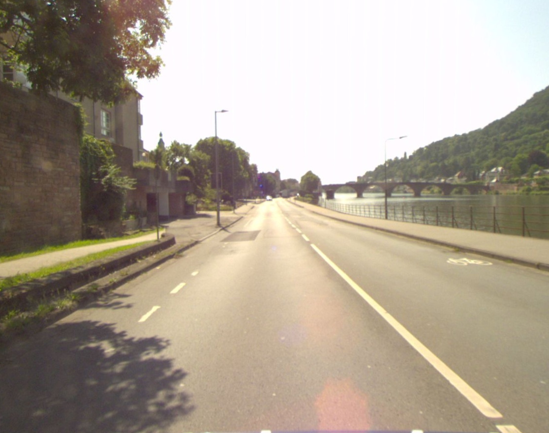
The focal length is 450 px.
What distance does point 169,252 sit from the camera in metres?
15.1

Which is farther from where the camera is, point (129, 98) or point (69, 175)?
point (69, 175)

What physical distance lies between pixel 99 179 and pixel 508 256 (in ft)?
59.6

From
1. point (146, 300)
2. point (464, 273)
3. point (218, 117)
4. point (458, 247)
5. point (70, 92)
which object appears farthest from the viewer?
point (218, 117)

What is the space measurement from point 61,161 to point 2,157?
3722mm

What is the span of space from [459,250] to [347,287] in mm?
7037

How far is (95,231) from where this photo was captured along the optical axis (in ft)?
61.5

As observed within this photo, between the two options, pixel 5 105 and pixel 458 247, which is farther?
pixel 458 247

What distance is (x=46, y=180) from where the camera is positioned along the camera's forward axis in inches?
605

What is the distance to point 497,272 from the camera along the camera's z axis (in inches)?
408

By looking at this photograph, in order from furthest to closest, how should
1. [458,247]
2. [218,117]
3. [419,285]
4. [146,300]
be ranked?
[218,117]
[458,247]
[419,285]
[146,300]

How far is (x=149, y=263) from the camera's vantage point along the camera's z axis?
12405 mm

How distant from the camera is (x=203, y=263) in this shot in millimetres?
13132

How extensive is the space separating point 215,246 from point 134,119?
29749 mm

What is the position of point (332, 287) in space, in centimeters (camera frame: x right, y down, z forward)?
(112, 138, 882)

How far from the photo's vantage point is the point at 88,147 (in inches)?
814

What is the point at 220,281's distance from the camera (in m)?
9.76

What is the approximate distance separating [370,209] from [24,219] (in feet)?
99.5

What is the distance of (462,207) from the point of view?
804 inches

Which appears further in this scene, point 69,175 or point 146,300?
point 69,175

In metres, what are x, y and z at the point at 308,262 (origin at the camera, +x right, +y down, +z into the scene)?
(0.91, 1.26, 12.41)

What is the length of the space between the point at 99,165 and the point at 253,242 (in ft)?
29.6

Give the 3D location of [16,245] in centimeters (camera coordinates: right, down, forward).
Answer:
(-789, 87, 1354)
